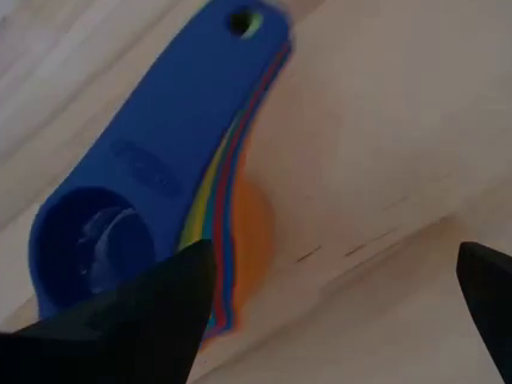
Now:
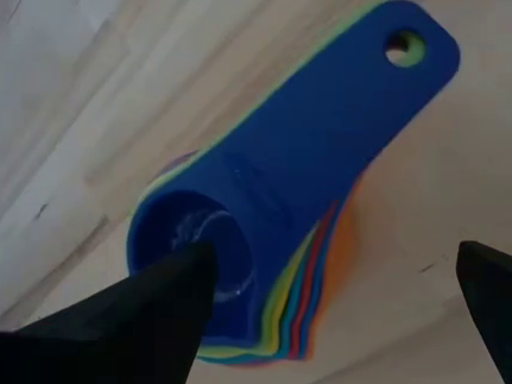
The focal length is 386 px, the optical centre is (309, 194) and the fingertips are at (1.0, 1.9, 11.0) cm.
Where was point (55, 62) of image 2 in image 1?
out of view
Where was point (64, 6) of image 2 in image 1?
out of view
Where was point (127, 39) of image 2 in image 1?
[26, 37]
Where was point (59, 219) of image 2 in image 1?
out of view
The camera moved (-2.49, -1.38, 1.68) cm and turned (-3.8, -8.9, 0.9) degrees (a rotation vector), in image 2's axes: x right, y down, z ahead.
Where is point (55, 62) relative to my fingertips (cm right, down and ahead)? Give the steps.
Same point in image 1: out of view, so can't triangulate
Estimated depth ≈ 24.0 cm
Right of the camera ≈ -16.0 cm
Down from the camera ≈ -8.3 cm
Offset = (right, down, depth) - fingertips = (-16.0, -8.3, 24.0) - (1.0, 1.9, 11.0) = (-17.0, -10.2, 13.0) cm
Between the fingers? no
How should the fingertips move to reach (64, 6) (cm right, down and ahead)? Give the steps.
Same point in image 1: out of view, so can't triangulate
Estimated depth ≈ 23.1 cm
Right of the camera ≈ -14.8 cm
Down from the camera ≈ -11.4 cm
Offset = (right, down, depth) - fingertips = (-14.8, -11.4, 23.1) - (1.0, 1.9, 11.0) = (-15.8, -13.3, 12.1) cm
Between the fingers? no
